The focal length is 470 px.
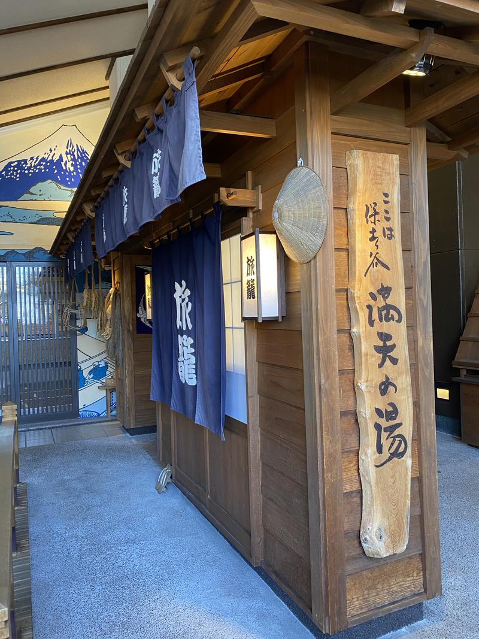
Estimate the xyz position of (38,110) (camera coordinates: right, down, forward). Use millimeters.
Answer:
(-3279, -3400, 7664)

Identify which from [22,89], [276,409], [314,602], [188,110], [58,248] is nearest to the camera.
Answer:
[188,110]

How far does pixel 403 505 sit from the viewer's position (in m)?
2.66

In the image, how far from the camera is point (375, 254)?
262 centimetres

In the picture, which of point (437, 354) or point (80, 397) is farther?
point (80, 397)

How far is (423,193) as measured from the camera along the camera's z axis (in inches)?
114

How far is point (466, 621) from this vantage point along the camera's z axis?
2.82 m

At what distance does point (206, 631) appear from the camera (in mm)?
2799

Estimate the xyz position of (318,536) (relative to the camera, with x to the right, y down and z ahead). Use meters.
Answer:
(0.43, 1.19, 2.58)

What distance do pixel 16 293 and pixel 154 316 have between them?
4880 mm

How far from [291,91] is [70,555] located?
12.4 feet

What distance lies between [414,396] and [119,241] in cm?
264

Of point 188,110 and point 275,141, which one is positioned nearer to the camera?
point 188,110

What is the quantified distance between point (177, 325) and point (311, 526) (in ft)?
7.96

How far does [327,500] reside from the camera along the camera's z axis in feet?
8.40

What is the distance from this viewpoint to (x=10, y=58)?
5324 millimetres

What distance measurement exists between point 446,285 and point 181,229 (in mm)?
4699

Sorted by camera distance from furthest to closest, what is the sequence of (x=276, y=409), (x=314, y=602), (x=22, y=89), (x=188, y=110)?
(x=22, y=89) → (x=276, y=409) → (x=314, y=602) → (x=188, y=110)

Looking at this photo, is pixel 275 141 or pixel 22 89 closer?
pixel 275 141

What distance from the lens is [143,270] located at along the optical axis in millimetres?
7805

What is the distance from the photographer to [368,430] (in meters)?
2.58

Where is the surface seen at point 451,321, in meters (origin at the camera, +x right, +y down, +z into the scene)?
(3.21, 0.04, 7.12)

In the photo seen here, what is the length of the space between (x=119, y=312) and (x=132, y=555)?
4768 mm
